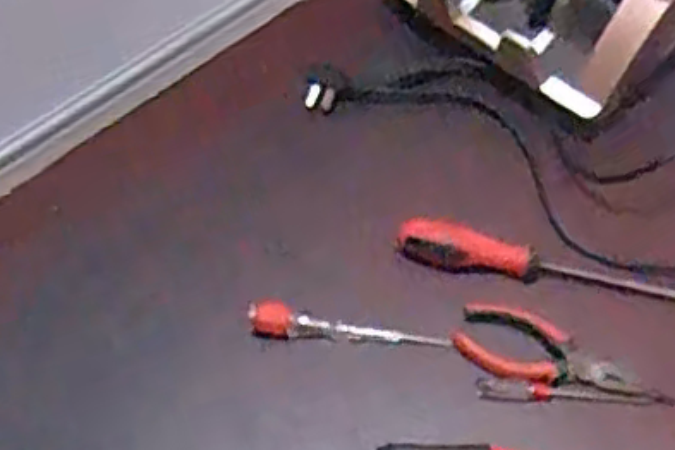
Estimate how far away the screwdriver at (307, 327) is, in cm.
72.4
